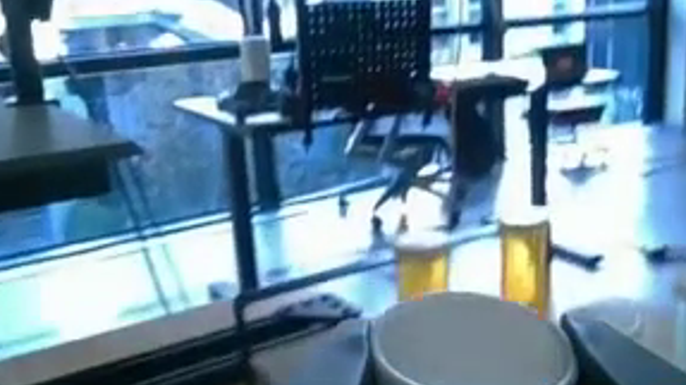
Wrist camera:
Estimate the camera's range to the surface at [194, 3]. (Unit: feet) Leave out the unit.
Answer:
11.8
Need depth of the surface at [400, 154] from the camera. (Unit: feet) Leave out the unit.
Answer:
12.2
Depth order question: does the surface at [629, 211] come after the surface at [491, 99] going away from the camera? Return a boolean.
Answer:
true
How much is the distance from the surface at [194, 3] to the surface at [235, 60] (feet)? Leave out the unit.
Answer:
1.0
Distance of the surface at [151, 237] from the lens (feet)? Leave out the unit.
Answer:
12.2
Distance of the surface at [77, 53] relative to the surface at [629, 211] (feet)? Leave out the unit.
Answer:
8.4
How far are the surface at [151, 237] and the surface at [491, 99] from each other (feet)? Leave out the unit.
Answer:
6.0
